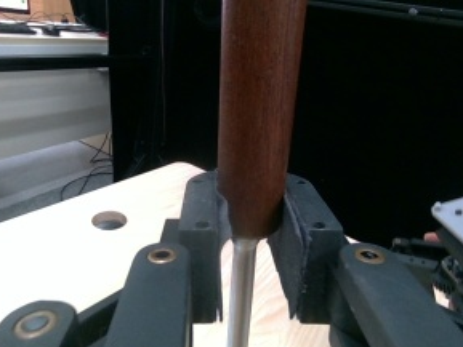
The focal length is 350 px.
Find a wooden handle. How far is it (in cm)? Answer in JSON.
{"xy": [263, 10], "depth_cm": 7.4}
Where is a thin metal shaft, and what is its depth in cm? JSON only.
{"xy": [244, 245], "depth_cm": 9.9}
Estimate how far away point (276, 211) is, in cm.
9.4
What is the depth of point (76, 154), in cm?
213.5
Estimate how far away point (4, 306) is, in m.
0.347
